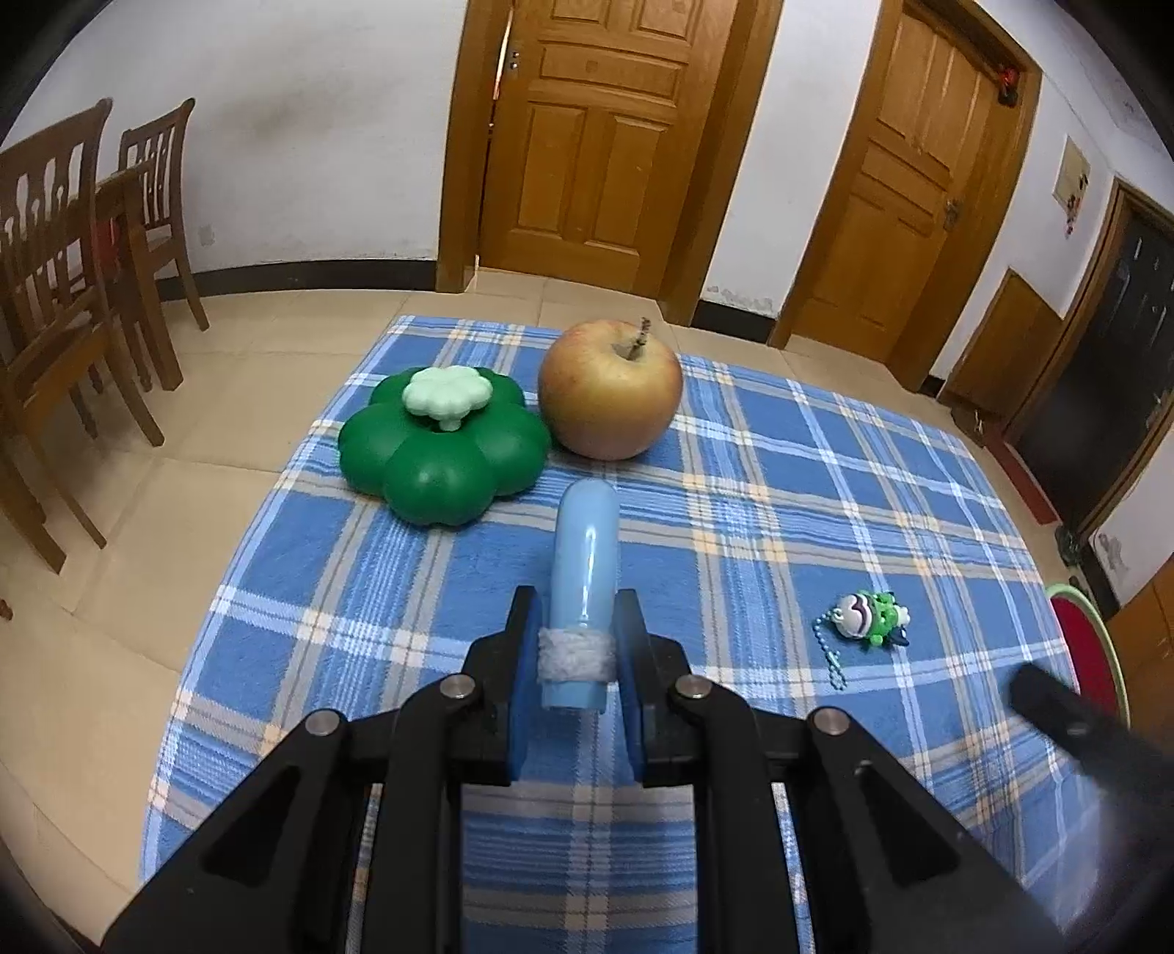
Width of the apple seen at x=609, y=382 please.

66 millimetres

